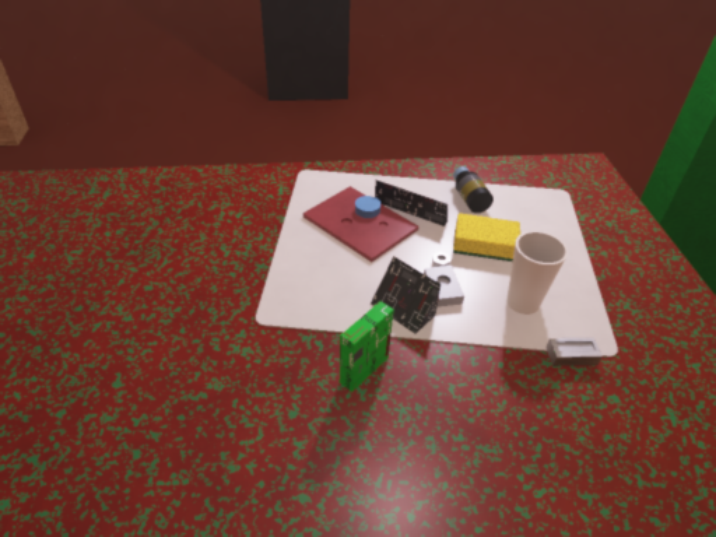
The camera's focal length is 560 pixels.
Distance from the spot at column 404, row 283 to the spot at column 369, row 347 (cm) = 14
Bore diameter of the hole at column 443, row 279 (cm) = 2
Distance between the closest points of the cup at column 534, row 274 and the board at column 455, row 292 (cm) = 7
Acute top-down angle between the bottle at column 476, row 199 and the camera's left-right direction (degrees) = 75
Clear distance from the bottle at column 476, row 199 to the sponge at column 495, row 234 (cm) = 4
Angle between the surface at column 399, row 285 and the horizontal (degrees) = 54
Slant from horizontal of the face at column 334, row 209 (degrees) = 0
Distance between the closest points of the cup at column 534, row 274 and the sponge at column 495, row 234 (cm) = 6
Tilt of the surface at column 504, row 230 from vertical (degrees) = 90
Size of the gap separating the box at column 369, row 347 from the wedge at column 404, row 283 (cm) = 6
